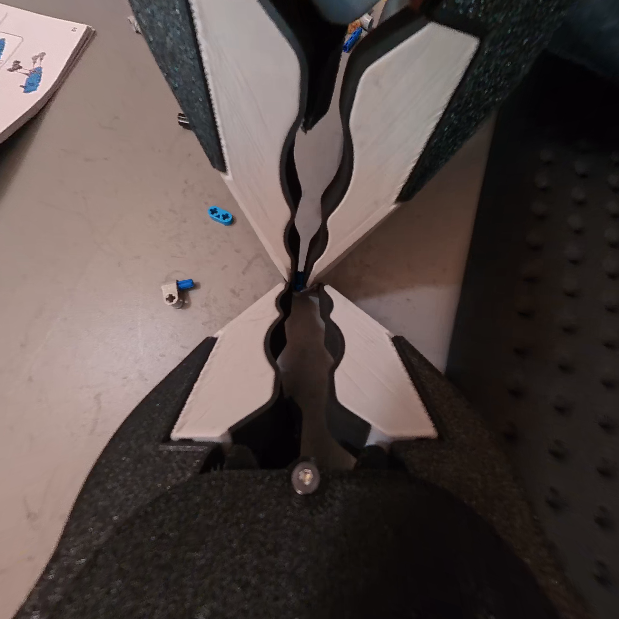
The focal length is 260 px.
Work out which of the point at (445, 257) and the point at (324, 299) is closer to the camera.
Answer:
The point at (324, 299)
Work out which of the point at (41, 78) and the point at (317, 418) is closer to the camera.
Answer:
The point at (317, 418)
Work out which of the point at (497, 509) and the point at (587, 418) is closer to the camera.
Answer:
The point at (497, 509)
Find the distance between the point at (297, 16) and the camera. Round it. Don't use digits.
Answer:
Six centimetres
